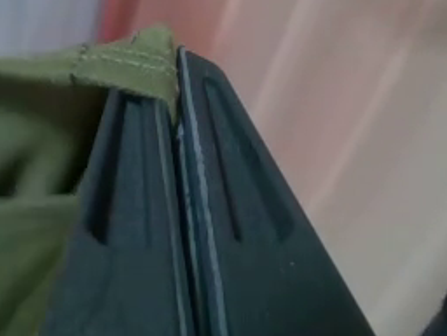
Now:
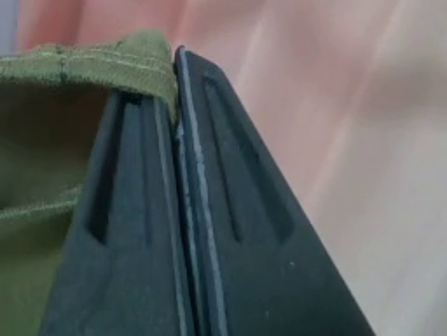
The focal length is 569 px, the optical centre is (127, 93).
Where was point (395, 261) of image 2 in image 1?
[446, 180]
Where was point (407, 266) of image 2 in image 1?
out of view
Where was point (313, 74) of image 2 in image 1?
out of view
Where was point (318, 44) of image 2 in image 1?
out of view
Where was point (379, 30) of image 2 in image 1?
out of view
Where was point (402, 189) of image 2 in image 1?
out of view
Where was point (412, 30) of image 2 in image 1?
out of view
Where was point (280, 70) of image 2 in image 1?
out of view
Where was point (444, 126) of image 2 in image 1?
out of view
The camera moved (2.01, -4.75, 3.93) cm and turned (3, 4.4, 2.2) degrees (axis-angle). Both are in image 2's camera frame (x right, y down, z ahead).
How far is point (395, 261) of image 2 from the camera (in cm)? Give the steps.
In image 1: (446, 180)
Lens distortion: small
Corrected for the turn = (446, 180) rotated by (-3, -4.4, -2.2) degrees = (397, 196)
Shift in y = 196 - 261 = -65 px
Pixels from centre = 196 - 93 = 103 px
Depth = (focal length * move down - pixels from centre * move ahead) / shift = (569 * (-4.75) - 103 * 3.93) / (-65) = (-2702.75 - 404.79) / (-65) = -3107.54 / (-65) = 47.8 cm
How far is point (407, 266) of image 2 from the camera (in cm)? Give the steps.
In image 1: out of view, so can't triangulate
Estimated depth ~ 47.3 cm
